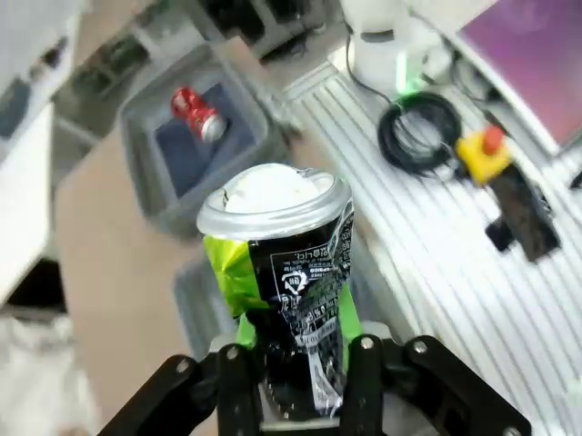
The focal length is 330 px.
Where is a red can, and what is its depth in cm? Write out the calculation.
Pixel: (205, 122)
Edge pixels: (188, 125), (206, 104)
Span in the image = √((206 − 188)² + (125 − 104)²) = 28 px
True span ≈ 4.7 cm
Depth = focal length × true span / span in the image = 330 × 4.7 / 28 = 55.4 cm
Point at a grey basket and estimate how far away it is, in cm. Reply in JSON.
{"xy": [201, 68], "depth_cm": 56.4}
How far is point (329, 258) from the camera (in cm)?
11.6
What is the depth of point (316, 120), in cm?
66.3
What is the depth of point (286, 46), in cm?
175.2
